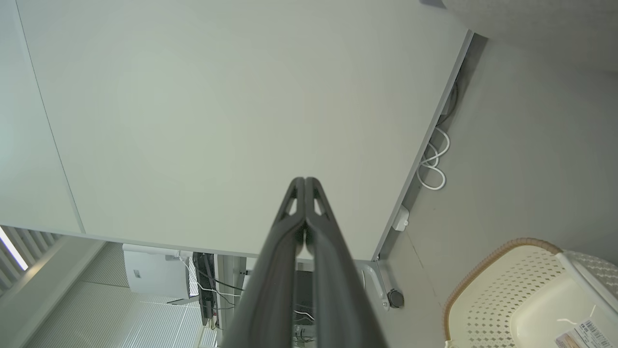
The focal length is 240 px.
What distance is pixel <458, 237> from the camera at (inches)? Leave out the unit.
25.7
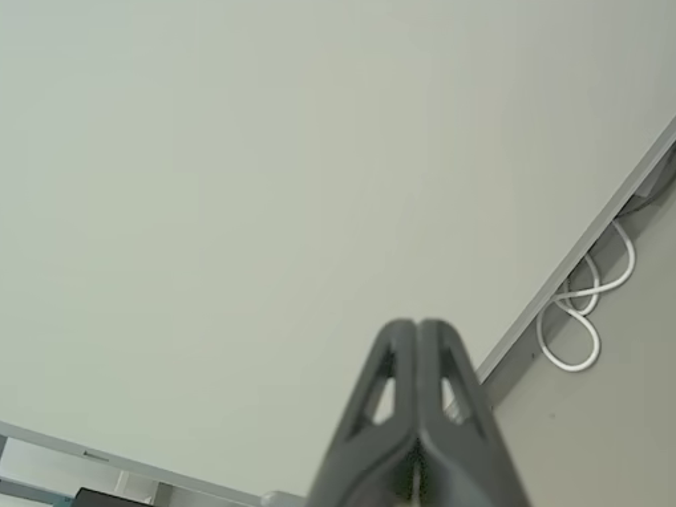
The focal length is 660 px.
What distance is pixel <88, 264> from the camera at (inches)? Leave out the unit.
31.4
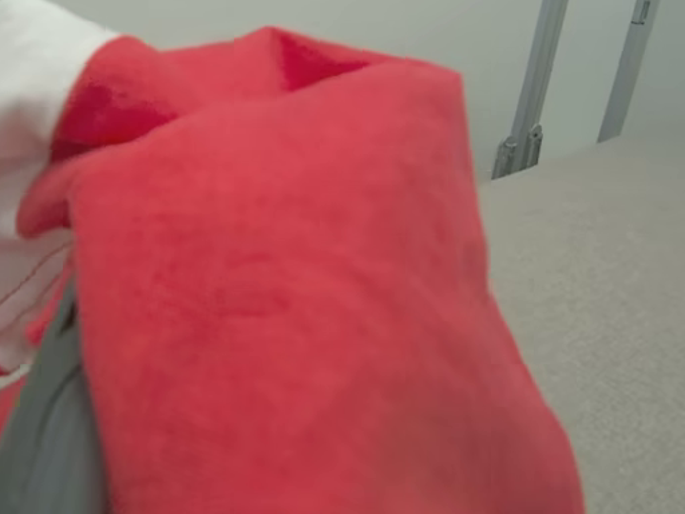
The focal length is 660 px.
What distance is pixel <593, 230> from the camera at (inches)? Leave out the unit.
24.2
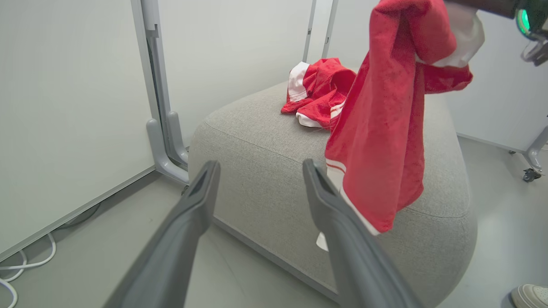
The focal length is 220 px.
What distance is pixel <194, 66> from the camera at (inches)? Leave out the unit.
29.0
